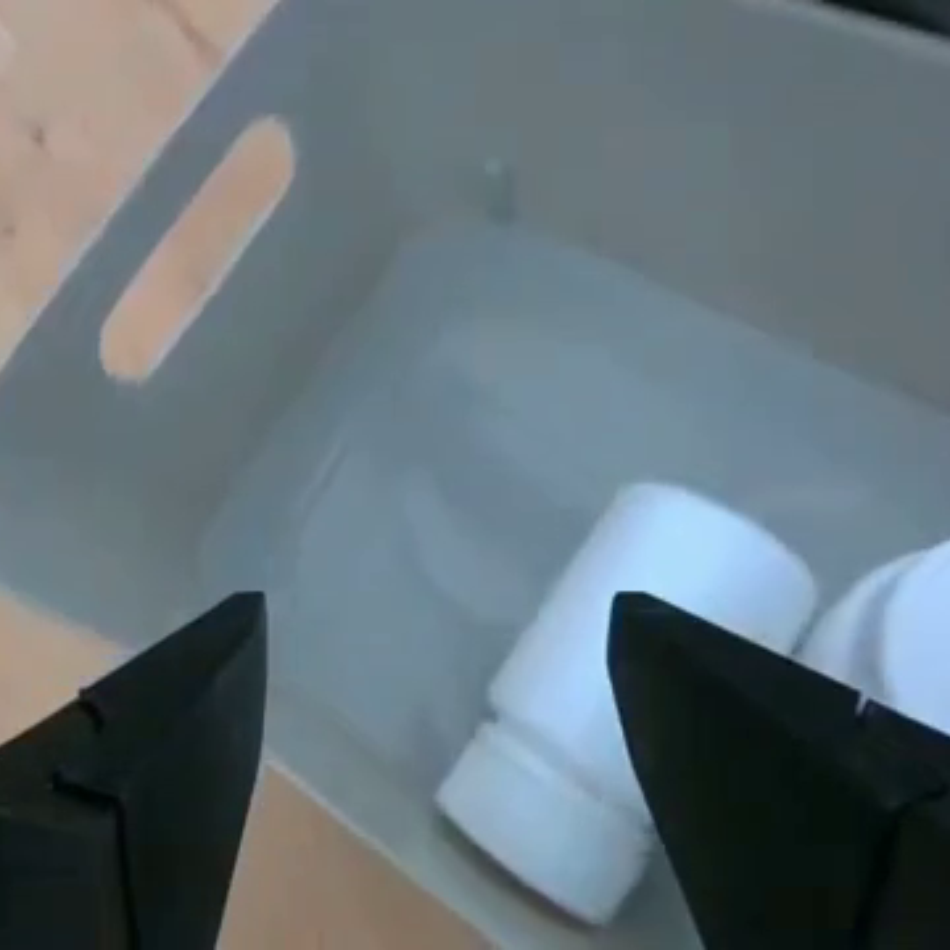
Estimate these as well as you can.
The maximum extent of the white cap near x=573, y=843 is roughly 3.8 cm.
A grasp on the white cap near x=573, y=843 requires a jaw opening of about 2.1 cm.
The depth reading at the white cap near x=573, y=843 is 15.6 cm.
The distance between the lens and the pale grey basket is 20.8 cm.
